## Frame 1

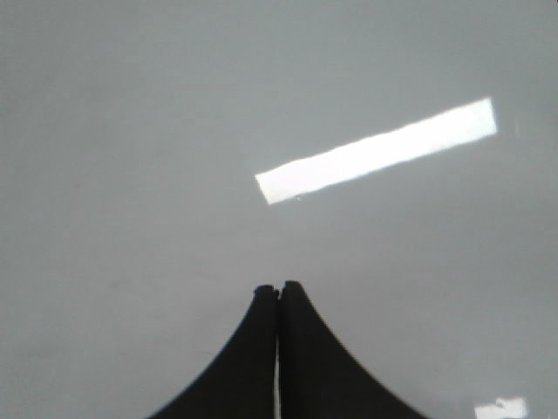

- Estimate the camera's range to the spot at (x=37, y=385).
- around 27.1 centimetres
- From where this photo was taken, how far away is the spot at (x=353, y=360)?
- around 7.9 centimetres
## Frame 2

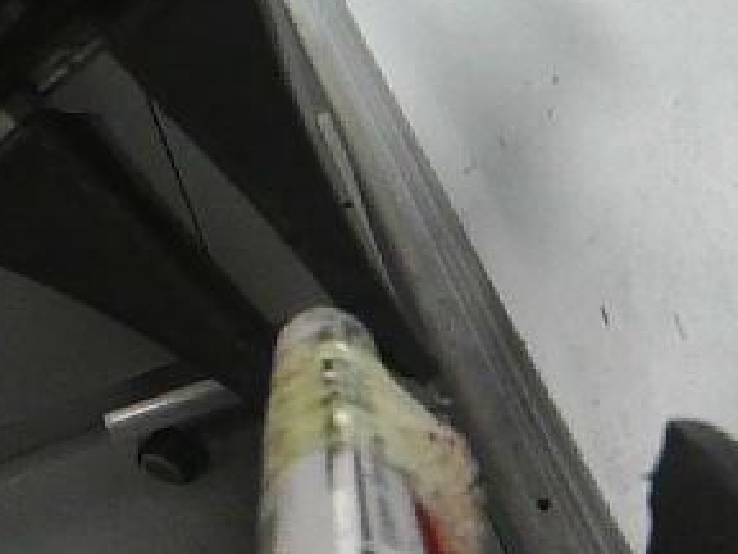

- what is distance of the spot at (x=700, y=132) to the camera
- around 25.6 centimetres
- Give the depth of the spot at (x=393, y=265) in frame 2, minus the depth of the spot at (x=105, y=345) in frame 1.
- 4.6 centimetres
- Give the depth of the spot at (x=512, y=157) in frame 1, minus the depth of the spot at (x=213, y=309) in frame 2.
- 6.5 centimetres
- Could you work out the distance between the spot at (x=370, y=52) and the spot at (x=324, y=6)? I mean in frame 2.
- around 3.5 centimetres
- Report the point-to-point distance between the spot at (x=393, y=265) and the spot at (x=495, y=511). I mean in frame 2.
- around 7.2 centimetres
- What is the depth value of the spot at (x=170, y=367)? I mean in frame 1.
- around 25.6 centimetres
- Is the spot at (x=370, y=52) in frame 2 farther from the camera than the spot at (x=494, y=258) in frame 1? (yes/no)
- yes
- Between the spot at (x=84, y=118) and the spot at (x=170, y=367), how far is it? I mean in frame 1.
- around 19.4 centimetres
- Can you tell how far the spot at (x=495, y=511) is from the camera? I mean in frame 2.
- around 26.8 centimetres
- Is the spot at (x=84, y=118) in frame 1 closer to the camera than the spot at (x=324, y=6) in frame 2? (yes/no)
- yes
